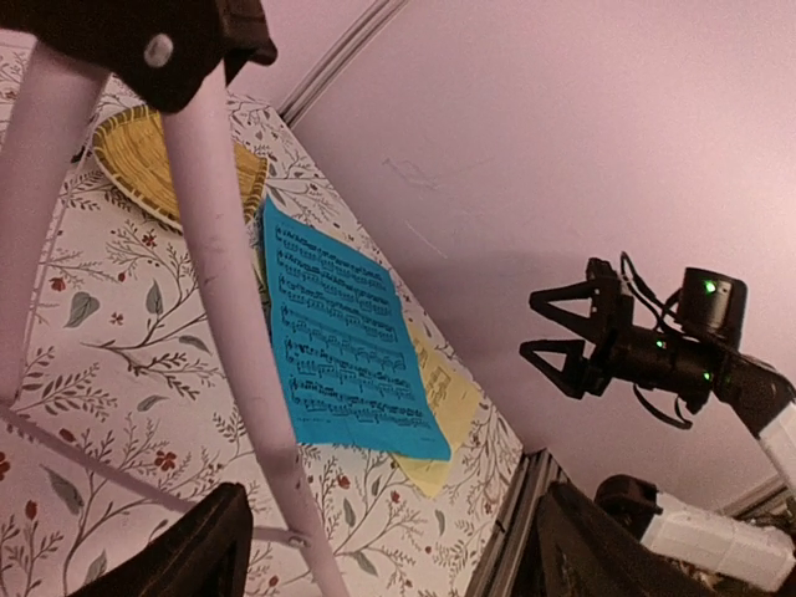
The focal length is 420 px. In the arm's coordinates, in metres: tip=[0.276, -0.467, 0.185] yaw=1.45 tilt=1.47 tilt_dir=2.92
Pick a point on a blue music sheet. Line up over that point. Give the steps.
Blue music sheet: at (343, 351)
Going straight down, the gripper lands at: (161, 587)
Gap right in the image ≈ 0.091 m
Gap up in the image ≈ 0.261 m
Image right, in the arm's axes = (cos(yaw), sin(yaw)) = (cos(1.45), sin(1.45)) = (0.121, 0.993)
Image up, in the arm's axes = (-sin(yaw), cos(yaw)) = (-0.993, 0.121)
Move = gap right × image right + gap up × image up = 0.091 × (0.121, 0.993) + 0.261 × (-0.993, 0.121) = (-0.248, 0.122) m
Target = tip + move = (0.276, -0.467) + (-0.248, 0.122) = (0.028, -0.345) m
Distance to move = √((-0.248)² + 0.122²) = 0.276 m
Lined up before moving (within 0.02 m)? 0.276 ≥ 0.02, so no
